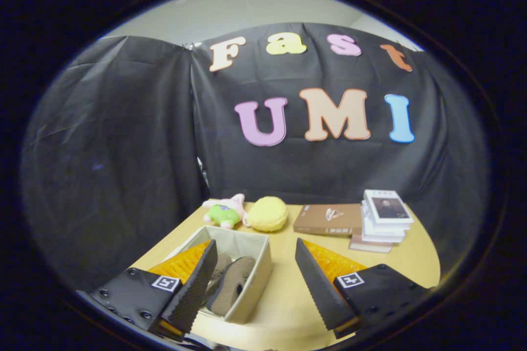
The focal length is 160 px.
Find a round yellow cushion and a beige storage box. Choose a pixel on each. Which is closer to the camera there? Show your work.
Round yellow cushion: at (266, 220), depth ≈ 57.1 cm
Beige storage box: at (237, 244), depth ≈ 40.5 cm
Compare the depths: 40.5 < 57.1
Closer: beige storage box
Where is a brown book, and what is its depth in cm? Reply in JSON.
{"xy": [326, 220], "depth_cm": 55.0}
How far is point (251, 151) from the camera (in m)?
0.947
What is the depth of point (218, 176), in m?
1.085
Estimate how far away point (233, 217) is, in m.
0.627
